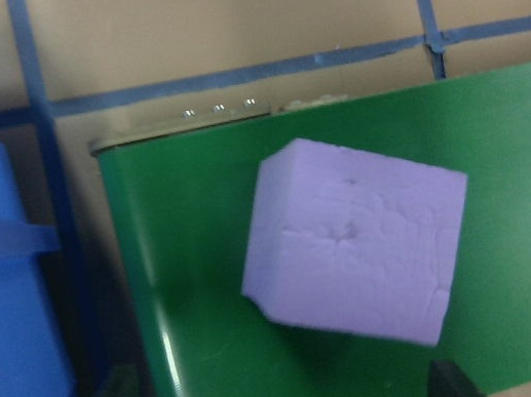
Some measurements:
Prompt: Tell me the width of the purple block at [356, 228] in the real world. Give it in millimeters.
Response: Something like 81 mm.

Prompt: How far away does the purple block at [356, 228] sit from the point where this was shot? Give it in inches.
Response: Looks like 6.8 in.

